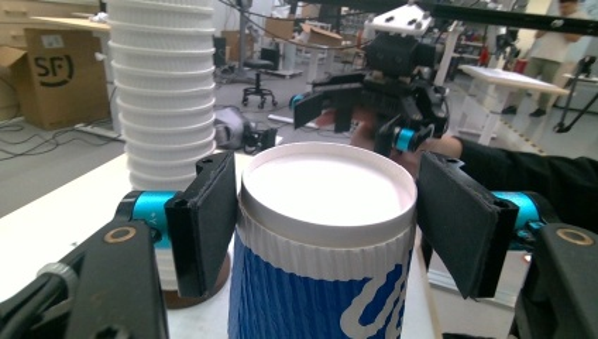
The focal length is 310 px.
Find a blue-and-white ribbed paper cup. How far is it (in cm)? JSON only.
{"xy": [325, 236], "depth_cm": 8.0}
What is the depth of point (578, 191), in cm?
34.1
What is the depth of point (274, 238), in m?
0.084
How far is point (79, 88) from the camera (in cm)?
220.9
